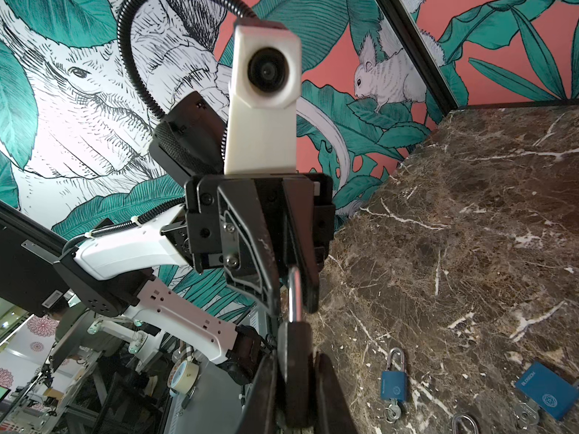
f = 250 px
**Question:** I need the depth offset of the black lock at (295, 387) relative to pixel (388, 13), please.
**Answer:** approx. -56 cm

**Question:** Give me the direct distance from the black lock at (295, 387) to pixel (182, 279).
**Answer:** approx. 80 cm

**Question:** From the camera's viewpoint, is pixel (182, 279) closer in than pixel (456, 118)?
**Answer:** no

